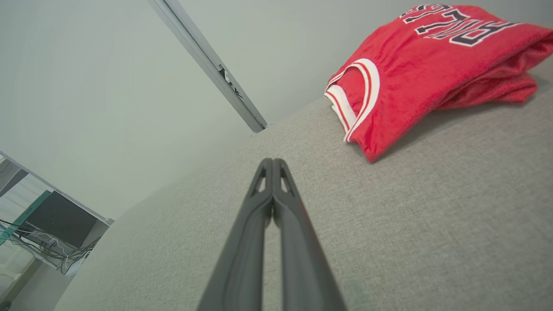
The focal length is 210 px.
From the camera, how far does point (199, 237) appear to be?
0.303 metres

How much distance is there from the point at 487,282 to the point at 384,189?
0.095 metres

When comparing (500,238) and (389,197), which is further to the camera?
(389,197)

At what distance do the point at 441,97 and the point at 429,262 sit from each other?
14.5 centimetres

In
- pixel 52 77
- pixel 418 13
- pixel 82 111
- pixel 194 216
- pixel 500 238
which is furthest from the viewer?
pixel 82 111

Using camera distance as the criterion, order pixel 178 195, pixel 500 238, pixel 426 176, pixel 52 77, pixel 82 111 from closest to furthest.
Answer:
pixel 500 238, pixel 426 176, pixel 178 195, pixel 52 77, pixel 82 111

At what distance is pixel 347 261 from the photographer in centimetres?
17.8

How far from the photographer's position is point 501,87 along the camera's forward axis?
0.184 m

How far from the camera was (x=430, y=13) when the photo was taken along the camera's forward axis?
25.4 centimetres

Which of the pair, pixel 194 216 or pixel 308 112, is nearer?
pixel 194 216

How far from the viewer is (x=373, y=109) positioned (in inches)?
9.46

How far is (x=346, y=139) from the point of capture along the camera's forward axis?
0.264m

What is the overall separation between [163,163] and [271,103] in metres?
0.541

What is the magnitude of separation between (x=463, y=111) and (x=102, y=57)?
89.2cm

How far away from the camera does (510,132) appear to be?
17.5 centimetres

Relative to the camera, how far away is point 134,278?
0.327 meters

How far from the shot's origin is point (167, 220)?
398 mm

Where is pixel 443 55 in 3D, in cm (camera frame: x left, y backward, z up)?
(-16.8, -20.5, 9.9)

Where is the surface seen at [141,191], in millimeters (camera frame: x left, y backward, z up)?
(645, -1015, -183)

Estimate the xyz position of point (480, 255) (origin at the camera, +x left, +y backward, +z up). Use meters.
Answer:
(-0.139, -0.136, -0.069)

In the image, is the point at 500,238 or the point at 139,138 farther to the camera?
the point at 139,138

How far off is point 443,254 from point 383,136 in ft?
0.380

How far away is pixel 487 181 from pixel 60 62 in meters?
1.046
